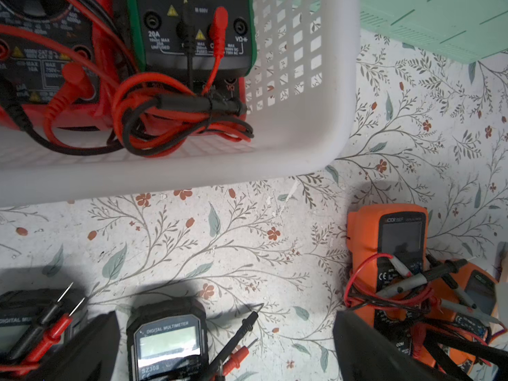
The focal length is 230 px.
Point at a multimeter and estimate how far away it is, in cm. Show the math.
Location: (167, 327)
Endpoints: (127, 345), (206, 340)
Span in pixels = √((206 − 127)² + (345 − 340)²) = 79 px
True span ≈ 6.3 cm
Distance = focal length × true span ÷ span in pixels = 230 × 6.3 ÷ 79 = 18.3 cm
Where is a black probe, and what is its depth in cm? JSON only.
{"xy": [39, 326], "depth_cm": 15.3}
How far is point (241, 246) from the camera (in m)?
0.234
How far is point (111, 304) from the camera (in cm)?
20.1
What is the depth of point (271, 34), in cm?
17.9
